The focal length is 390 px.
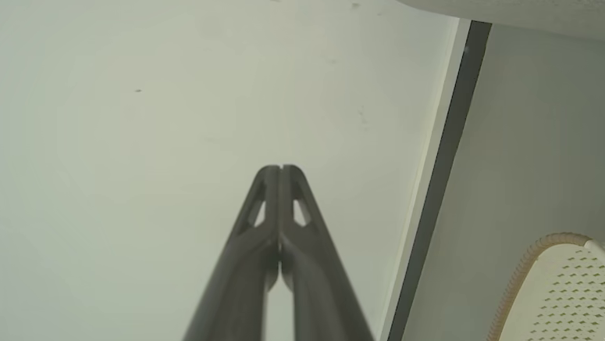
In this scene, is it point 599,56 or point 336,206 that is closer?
point 599,56

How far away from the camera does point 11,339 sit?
2.460ft

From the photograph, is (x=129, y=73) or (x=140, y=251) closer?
(x=129, y=73)

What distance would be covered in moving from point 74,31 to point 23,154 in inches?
8.82

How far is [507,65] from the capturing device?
0.609m

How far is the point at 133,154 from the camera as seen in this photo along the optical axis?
63.2cm

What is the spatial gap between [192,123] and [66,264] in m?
0.378

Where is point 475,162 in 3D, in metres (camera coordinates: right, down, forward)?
(0.315, -0.016, 0.685)

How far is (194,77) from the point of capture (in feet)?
1.949

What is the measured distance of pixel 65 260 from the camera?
0.695 metres

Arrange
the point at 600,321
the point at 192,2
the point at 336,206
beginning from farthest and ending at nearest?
the point at 336,206
the point at 192,2
the point at 600,321

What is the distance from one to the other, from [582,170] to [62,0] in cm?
74.8

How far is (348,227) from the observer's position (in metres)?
0.783

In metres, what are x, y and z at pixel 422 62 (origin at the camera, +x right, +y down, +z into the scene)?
(0.208, -0.187, 0.649)

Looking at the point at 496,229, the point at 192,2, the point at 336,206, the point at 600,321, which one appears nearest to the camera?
the point at 600,321

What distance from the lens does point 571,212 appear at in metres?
0.505

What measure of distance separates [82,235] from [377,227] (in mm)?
578

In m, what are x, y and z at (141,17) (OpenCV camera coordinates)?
(-0.238, -0.226, 0.541)

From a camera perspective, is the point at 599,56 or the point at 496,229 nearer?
the point at 599,56

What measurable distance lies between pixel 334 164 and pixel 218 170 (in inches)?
8.45

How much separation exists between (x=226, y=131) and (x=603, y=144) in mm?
539

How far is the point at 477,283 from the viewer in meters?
0.687

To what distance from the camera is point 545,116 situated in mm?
543
